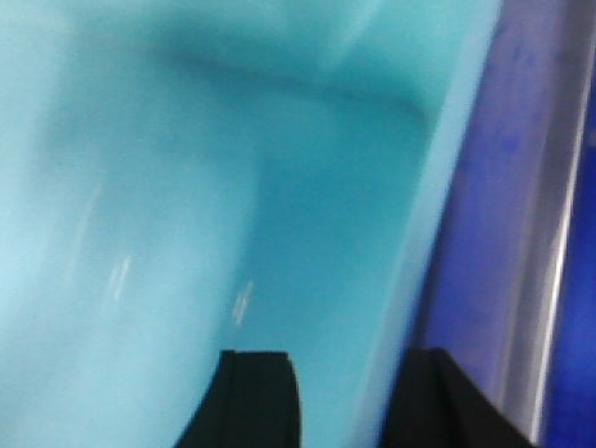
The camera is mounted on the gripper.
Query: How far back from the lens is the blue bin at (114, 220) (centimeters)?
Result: About 20.9 centimeters
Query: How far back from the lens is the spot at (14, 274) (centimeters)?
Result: About 20.9 centimeters
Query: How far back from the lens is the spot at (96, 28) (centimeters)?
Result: About 22.8 centimeters
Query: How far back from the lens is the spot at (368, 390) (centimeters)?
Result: About 10.5 centimeters
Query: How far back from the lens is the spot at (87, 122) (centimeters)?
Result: About 21.9 centimeters
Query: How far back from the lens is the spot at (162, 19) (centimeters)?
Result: About 22.4 centimeters
